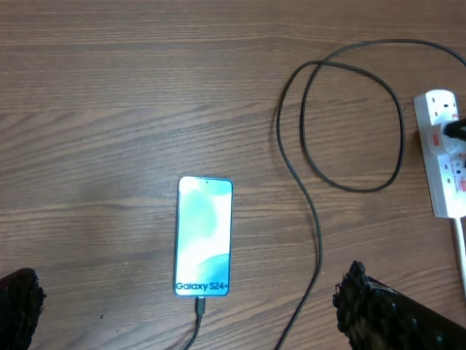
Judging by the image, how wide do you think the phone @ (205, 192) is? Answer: around 7.4cm
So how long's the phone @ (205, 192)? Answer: around 15.7cm
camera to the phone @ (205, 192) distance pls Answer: around 43.2cm
